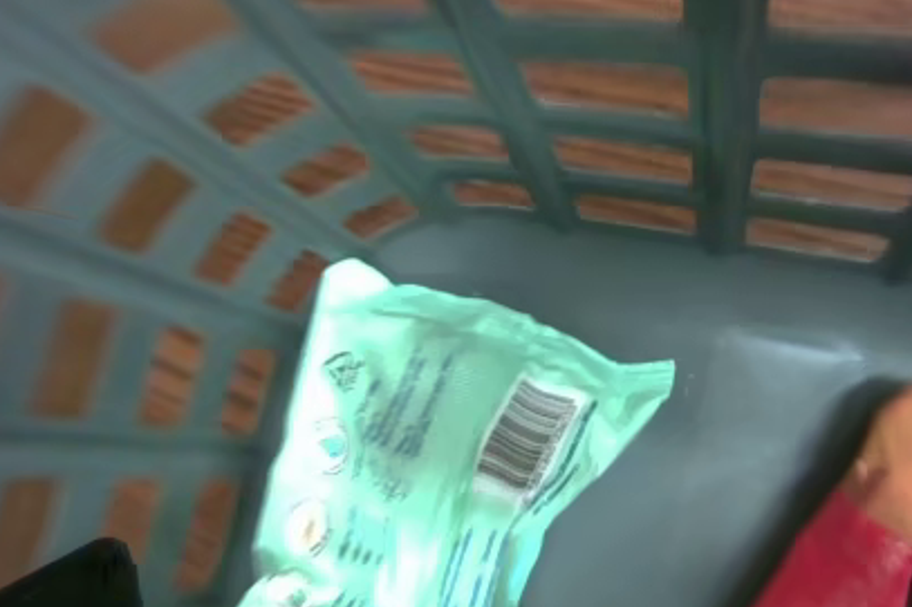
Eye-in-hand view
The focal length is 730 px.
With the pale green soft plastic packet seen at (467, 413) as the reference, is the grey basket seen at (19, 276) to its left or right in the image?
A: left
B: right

A: left

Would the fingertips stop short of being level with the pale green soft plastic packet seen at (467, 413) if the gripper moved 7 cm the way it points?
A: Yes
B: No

B: No

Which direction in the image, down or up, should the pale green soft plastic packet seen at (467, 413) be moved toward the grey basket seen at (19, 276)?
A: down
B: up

B: up

